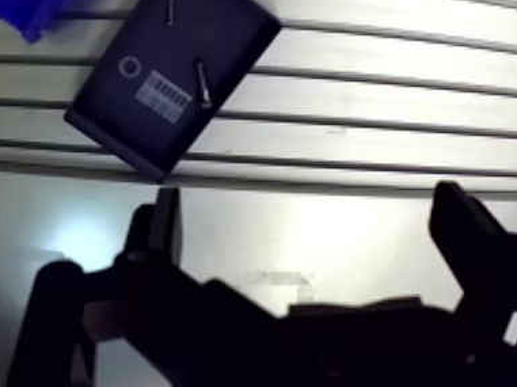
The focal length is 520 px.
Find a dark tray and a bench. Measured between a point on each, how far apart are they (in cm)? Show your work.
Dark tray: pixel (221, 23), depth: about 50.8 cm
Bench: pixel (433, 80), depth: about 52.4 cm
Gap in the image plane: about 23.4 cm
Depth gap = 52.4 - 50.8 = 1.6 cm
Total distance = sqrt(gap in the image plane^2 + depth gap^2) = sqrt(23.4^2 + 1.6^2) = 23.5 cm
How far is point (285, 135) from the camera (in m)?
0.553
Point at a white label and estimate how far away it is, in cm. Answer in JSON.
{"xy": [166, 94], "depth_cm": 53.5}
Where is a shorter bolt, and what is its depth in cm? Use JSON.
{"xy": [171, 10], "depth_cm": 50.1}
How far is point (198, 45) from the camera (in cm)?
51.6
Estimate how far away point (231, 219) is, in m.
0.583
